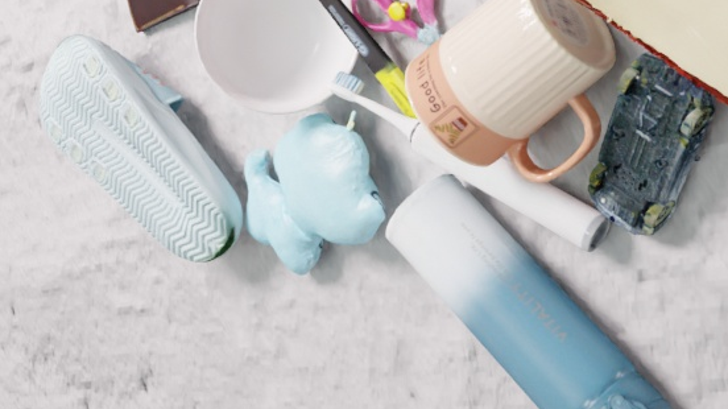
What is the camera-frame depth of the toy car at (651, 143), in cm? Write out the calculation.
Edges: (676, 70), (623, 227)
True span across the line of sight: about 9.8 cm
Apparent span = sqrt((676 - 623)^2 + (227 - 70)^2) = 166 px
Focal length: about 1210 px
Depth = focal length * true span / apparent span = 1210 * 9.8 / 166 = 71.4 cm
